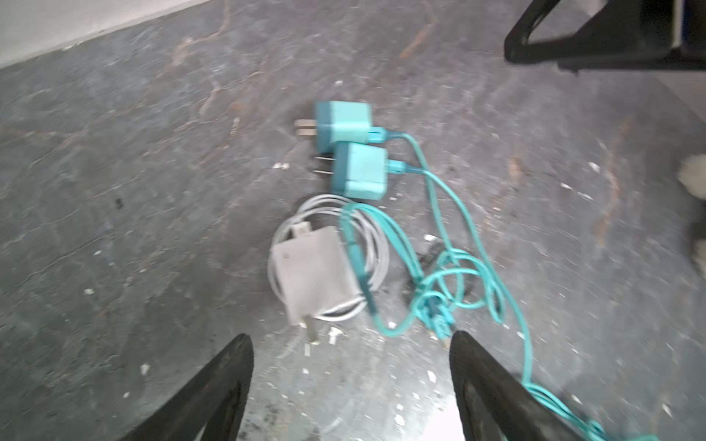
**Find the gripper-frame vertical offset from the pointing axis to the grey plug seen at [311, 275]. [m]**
down: 0.027

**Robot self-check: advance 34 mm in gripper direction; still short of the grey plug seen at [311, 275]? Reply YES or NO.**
YES.

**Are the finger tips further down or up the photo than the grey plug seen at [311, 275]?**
Down.

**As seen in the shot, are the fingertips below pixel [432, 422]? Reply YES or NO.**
NO.

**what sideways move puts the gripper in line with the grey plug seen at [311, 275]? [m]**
left: 0.027

